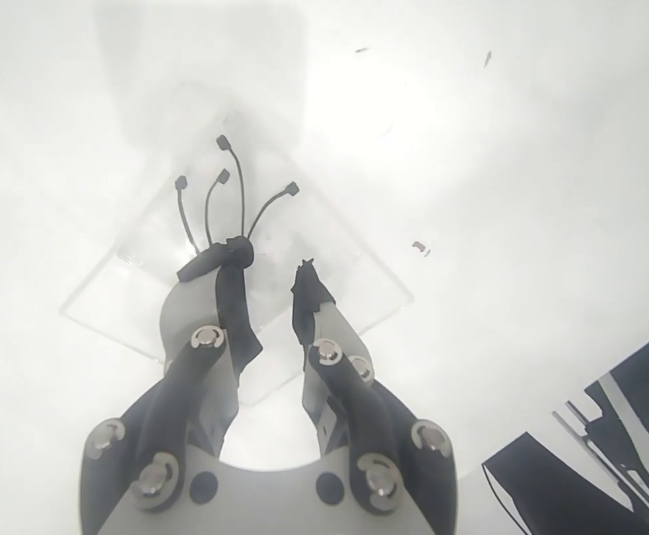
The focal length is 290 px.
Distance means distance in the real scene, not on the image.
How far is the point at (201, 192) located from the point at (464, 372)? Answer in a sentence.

The actual distance between the point at (201, 192) and the point at (464, 372) is close to 0.216 m.

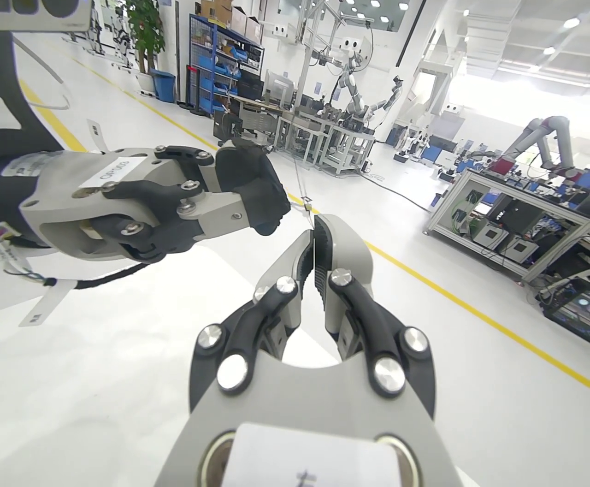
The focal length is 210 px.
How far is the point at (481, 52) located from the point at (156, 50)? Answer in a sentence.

The actual distance between the point at (481, 52) and the point at (156, 50) is close to 7.217 m.

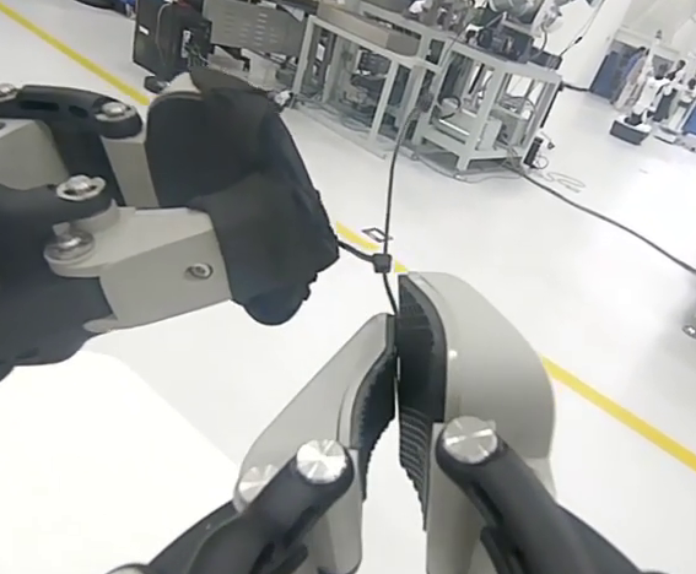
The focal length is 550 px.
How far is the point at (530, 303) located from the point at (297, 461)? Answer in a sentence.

The actual distance between the point at (530, 303) and the point at (297, 461) is close to 2.610 m.

